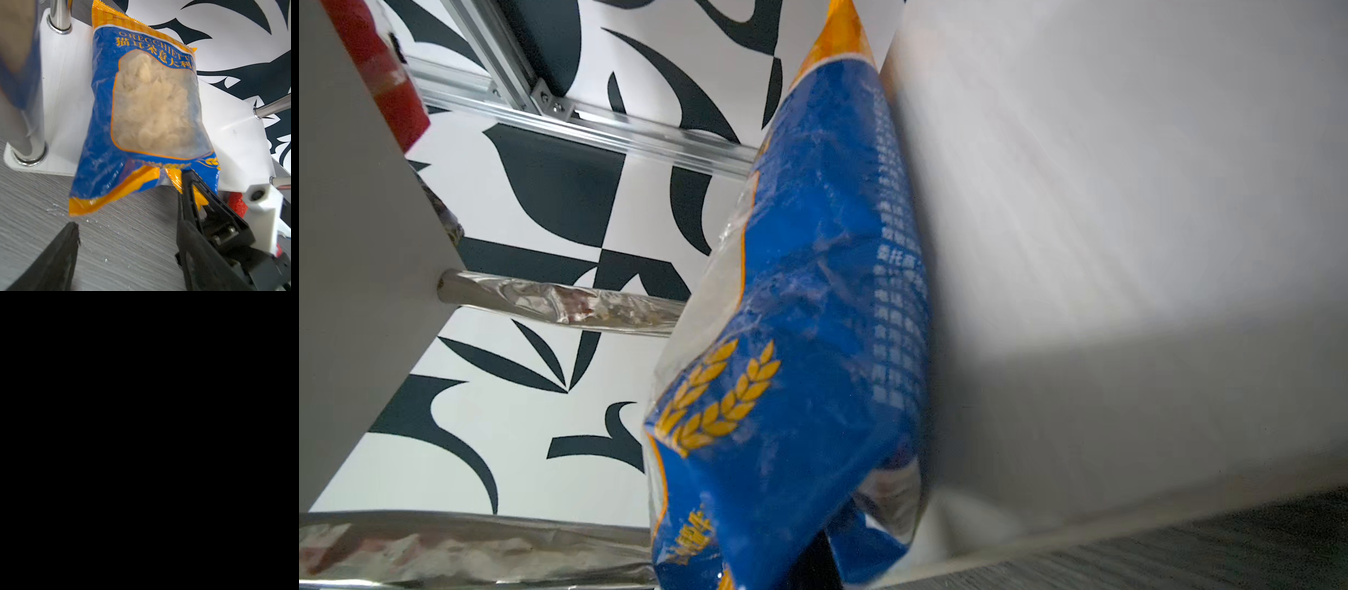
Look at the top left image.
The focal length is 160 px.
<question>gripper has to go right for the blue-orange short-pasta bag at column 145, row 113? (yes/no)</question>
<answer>Yes</answer>
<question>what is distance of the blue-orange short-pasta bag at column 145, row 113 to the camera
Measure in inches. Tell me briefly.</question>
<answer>Depth: 7.3 inches.</answer>
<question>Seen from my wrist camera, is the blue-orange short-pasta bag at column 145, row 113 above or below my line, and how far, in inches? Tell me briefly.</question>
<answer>1.2 inches up in the tool frame.</answer>
